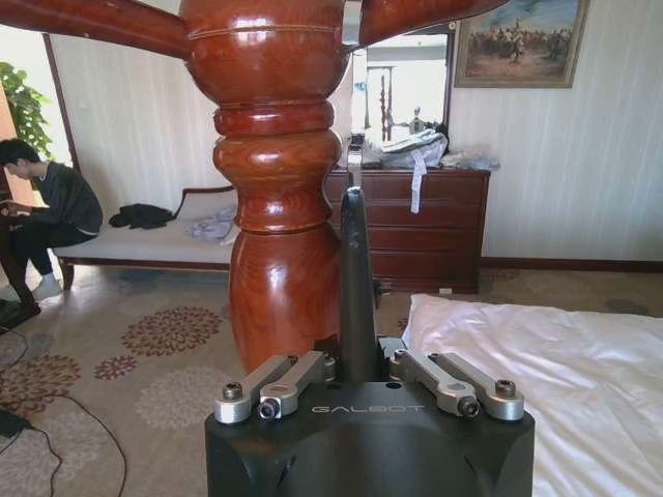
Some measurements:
The z-distance from the camera to the point at column 122, row 341 is 2.4 m.
From the lens, the person at column 47, row 217 is about 2.8 m away.
Between the wooden coat stand at column 281, row 207 and the person at column 47, row 217, the distance is 3.2 m.
